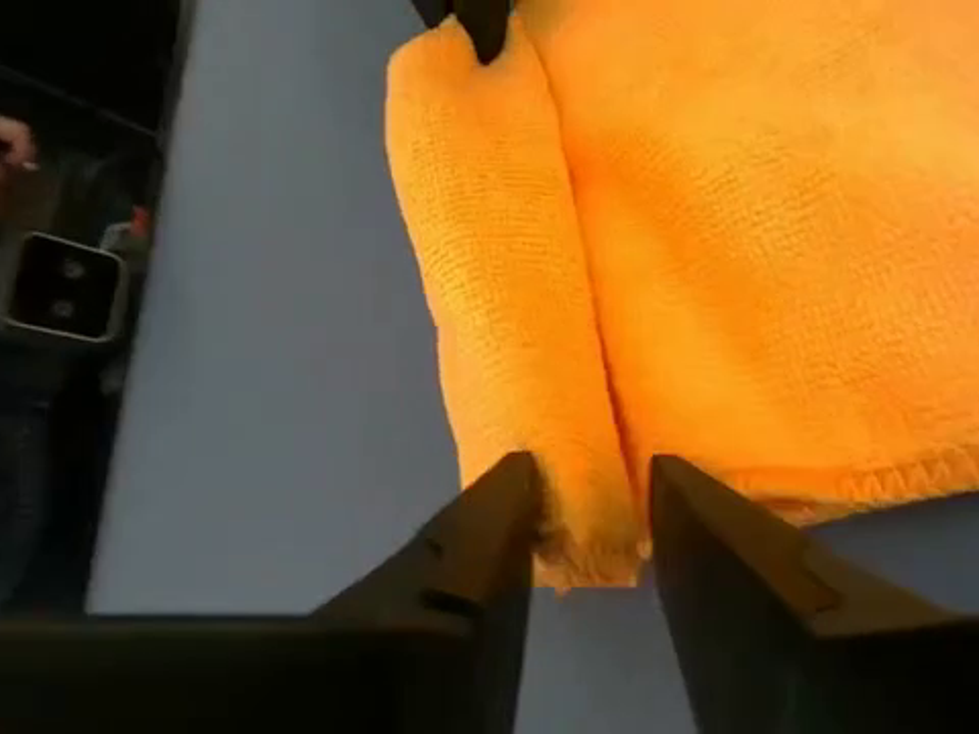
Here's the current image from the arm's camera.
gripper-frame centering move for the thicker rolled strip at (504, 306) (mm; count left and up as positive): (14, 22)
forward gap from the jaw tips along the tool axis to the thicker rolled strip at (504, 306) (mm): 30
